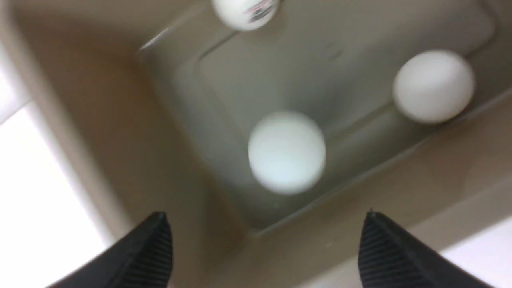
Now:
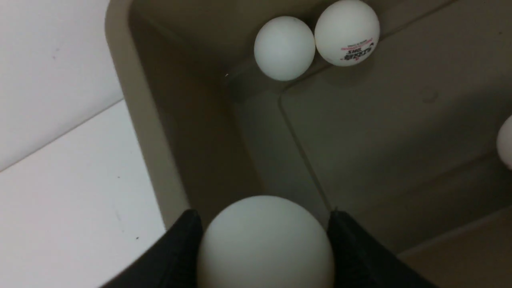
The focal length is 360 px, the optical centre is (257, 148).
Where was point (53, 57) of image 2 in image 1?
out of view
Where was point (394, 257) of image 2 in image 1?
on the gripper
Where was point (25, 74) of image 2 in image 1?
out of view
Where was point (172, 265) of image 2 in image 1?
on the gripper
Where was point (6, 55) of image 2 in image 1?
out of view
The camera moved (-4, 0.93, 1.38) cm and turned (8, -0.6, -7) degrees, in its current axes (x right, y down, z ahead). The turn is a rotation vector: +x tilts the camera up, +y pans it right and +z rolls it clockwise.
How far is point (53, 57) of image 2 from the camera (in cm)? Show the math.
Match in image 1: out of view, so can't triangulate
Estimated depth: about 21.5 cm
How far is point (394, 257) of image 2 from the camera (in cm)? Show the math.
Match in image 1: it moves with the camera, so can't triangulate
Estimated depth: about 8.7 cm
